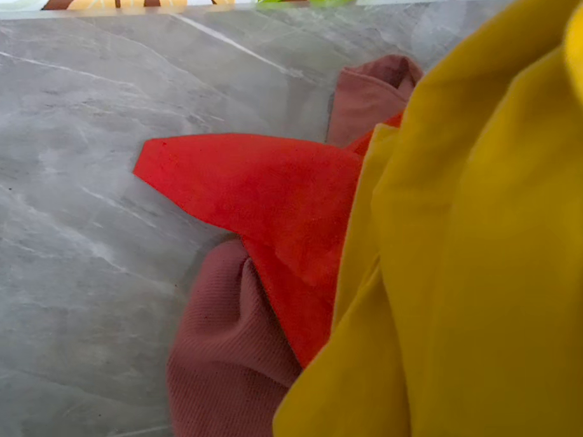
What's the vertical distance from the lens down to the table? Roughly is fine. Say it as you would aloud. twenty-two centimetres
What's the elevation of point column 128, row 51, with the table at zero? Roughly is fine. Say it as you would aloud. zero centimetres
